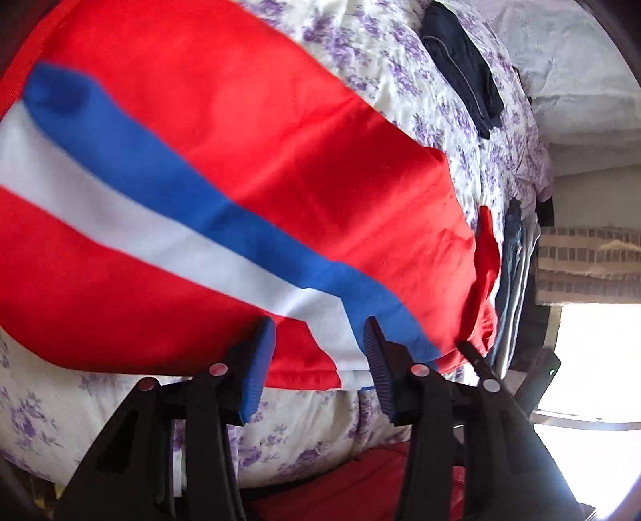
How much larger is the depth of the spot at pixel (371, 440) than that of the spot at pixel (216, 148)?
about 10.6 cm
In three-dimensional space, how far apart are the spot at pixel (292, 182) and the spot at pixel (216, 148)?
about 4.1 cm
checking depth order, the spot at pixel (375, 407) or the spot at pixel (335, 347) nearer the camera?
the spot at pixel (335, 347)
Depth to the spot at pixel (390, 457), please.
about 17.1 cm
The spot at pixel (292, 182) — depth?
about 11.3 cm
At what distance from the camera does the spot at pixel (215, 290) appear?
about 9.8 cm
